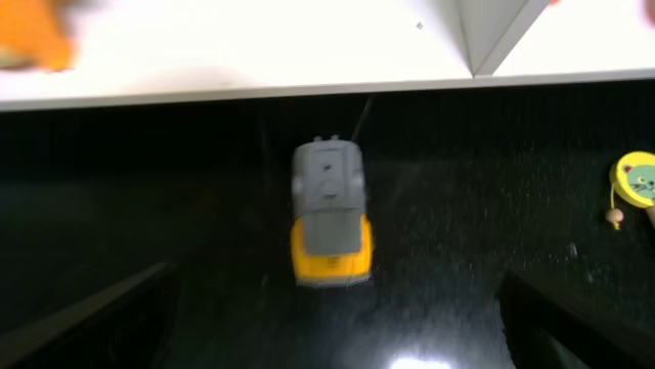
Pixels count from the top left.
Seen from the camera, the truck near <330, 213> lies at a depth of 22.0 cm.
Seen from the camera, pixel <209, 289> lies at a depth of 27.2 cm.
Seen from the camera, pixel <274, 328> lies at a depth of 26.3 cm.
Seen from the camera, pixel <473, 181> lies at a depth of 29.8 cm.
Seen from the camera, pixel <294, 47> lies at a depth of 22.6 cm.
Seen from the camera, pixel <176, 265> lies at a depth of 27.8 cm.
